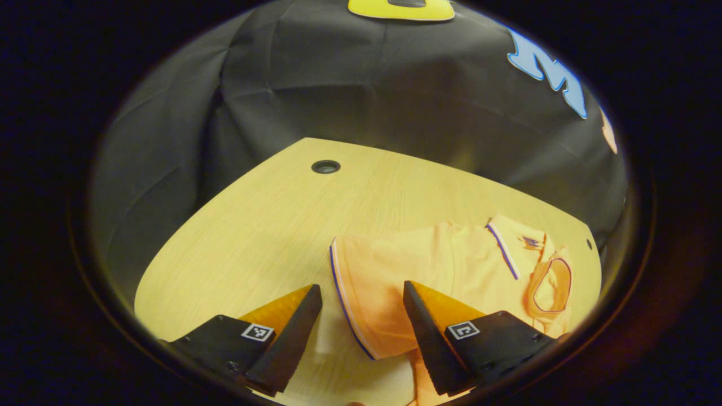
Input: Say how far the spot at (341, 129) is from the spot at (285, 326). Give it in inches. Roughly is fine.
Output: 19 in.
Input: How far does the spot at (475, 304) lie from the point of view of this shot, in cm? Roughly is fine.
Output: 15 cm.
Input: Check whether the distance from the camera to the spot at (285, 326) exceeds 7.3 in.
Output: No.
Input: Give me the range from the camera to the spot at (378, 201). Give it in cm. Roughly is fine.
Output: 28 cm.
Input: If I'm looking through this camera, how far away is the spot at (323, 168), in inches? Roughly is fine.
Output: 14 in.
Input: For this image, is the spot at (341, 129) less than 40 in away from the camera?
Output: Yes.
